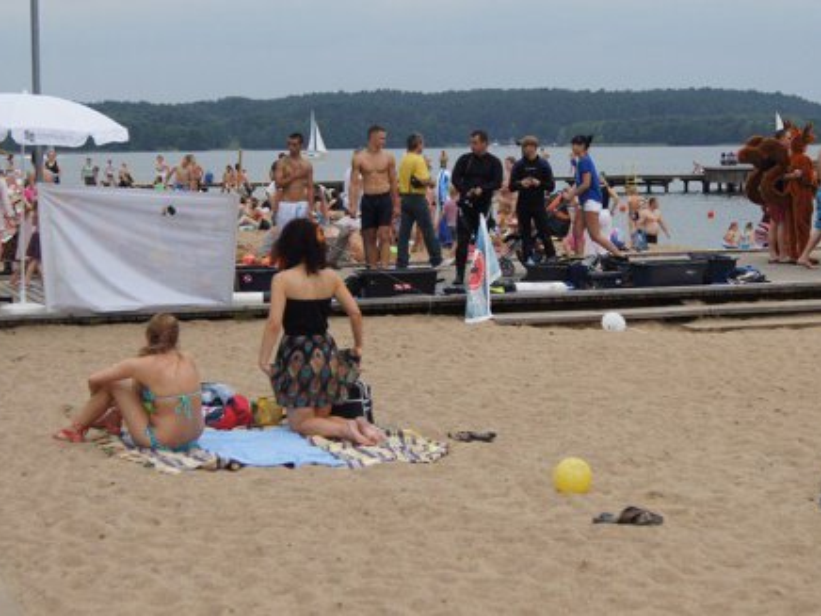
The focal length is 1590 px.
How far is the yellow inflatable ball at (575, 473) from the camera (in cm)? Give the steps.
Opposite edges: (551, 475), (593, 475)
True size ~ 22.4 cm
Size in pixels = 593 - 551 = 42 px
Distance = focal length * true size / size in pixels = 1590 * 22.4 / 42 = 848.0 cm
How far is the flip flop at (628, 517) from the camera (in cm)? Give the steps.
Opposite edges: (591, 518), (664, 518)
True size ~ 35.7 cm
Size in pixels = 664 - 591 = 73 px
Distance = focal length * true size / size in pixels = 1590 * 35.7 / 73 = 777.6 cm
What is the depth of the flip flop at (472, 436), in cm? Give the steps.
Opposite edges: (447, 436), (497, 436)
True size ~ 31.2 cm
Size in pixels = 497 - 447 = 50 px
Distance = focal length * true size / size in pixels = 1590 * 31.2 / 50 = 992.2 cm
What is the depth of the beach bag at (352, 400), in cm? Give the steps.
Opposite edges: (356, 380), (356, 418)
True size ~ 24.0 cm
Size in pixels = 418 - 380 = 38 px
Distance = focal length * true size / size in pixels = 1590 * 24.0 / 38 = 1004.2 cm
